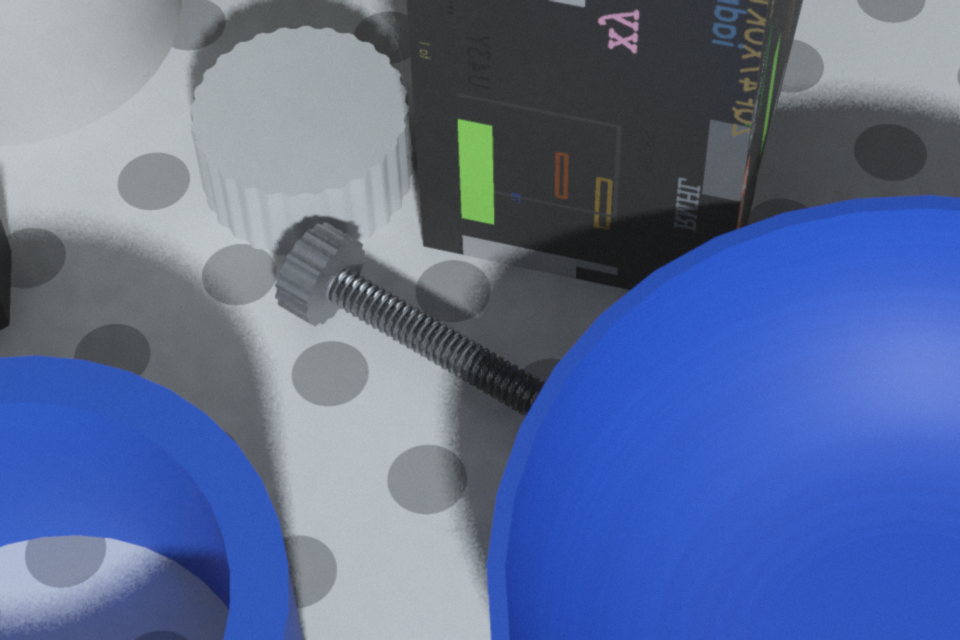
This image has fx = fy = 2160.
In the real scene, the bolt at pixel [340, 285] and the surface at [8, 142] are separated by 8.7 cm, point to point.
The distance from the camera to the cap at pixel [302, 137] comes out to 43.4 cm.
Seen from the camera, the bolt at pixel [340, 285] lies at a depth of 42.4 cm.
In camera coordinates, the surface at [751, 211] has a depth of 44.7 cm.
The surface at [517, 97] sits 39.5 cm from the camera.
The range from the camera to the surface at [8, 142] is 46.0 cm.
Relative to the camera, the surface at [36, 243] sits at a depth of 44.6 cm.
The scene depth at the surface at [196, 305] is 43.7 cm.
